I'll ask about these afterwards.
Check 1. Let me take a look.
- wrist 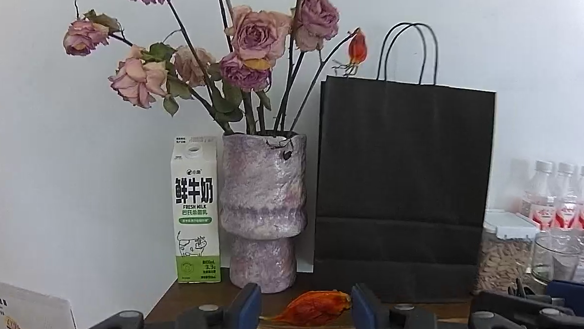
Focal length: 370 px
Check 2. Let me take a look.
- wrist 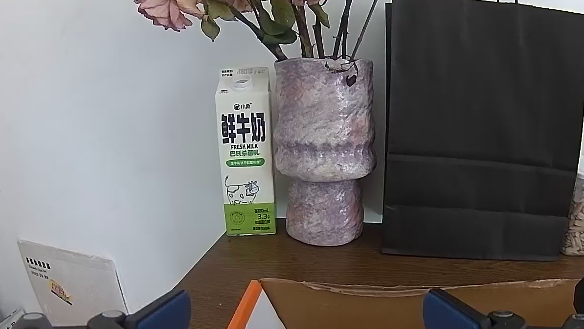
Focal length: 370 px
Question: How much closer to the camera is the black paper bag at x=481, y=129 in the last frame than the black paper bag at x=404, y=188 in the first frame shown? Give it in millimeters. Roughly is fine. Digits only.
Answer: 116

